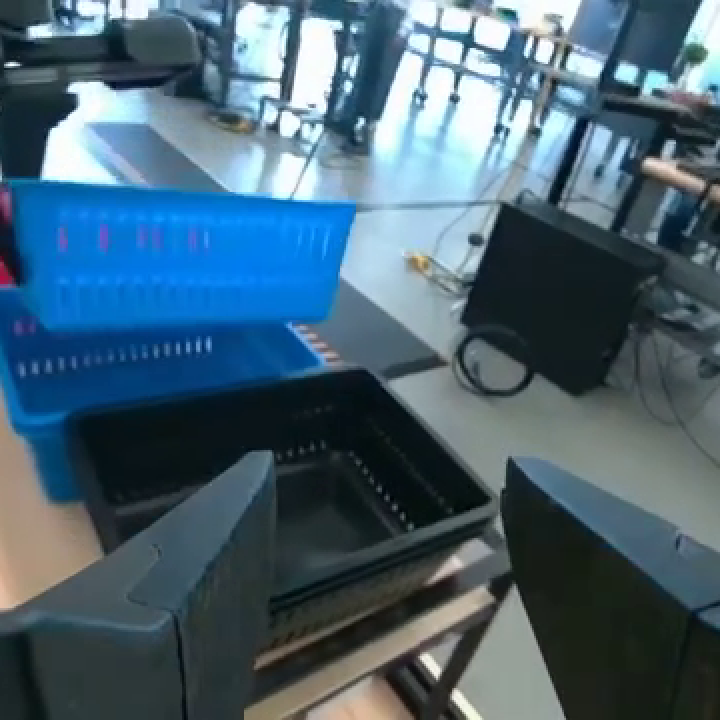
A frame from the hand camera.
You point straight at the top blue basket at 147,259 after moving 89 millimeters left and 2 millimeters up.
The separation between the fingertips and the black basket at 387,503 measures 228 millimeters.
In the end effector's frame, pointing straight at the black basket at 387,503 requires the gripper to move down.
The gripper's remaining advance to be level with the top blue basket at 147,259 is 168 millimeters.
